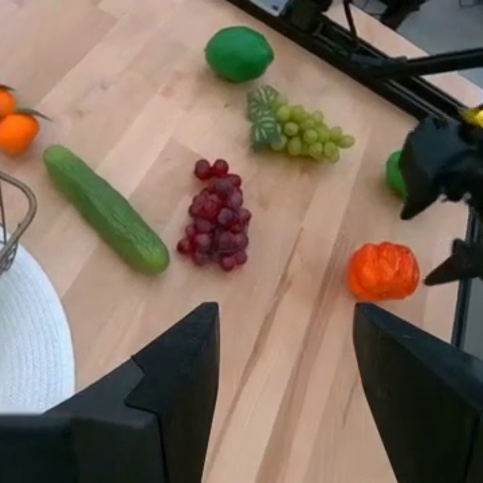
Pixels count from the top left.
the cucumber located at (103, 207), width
approx. 42 mm
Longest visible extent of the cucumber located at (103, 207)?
approx. 166 mm
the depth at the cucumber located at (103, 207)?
approx. 418 mm
